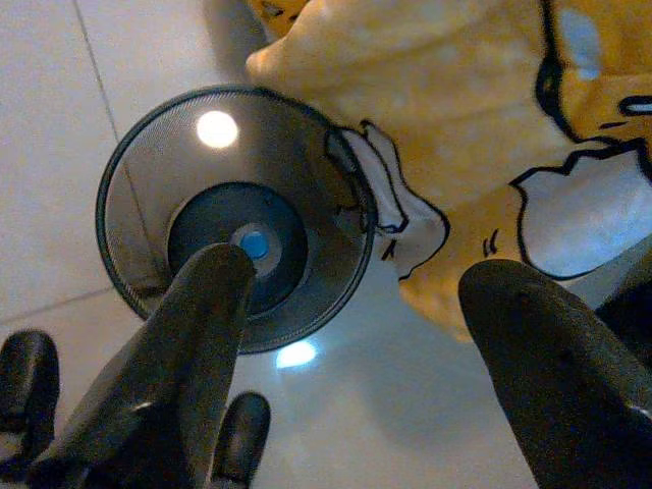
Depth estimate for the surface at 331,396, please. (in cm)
62.4cm
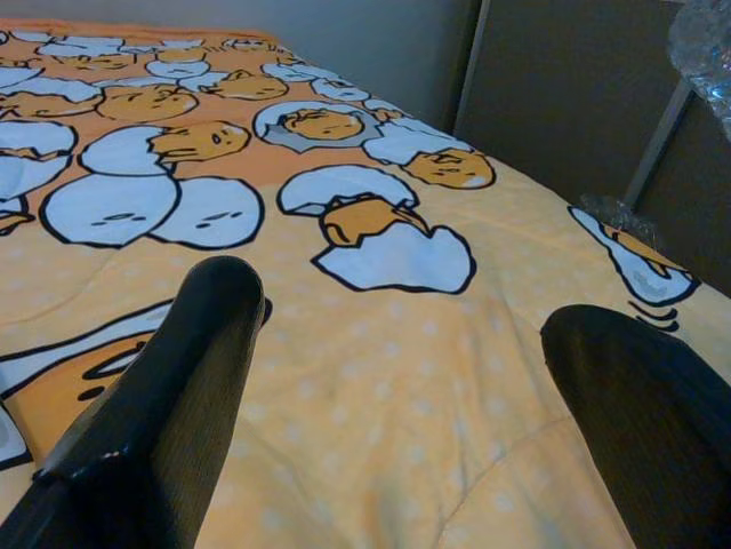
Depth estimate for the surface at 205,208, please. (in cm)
41.7cm
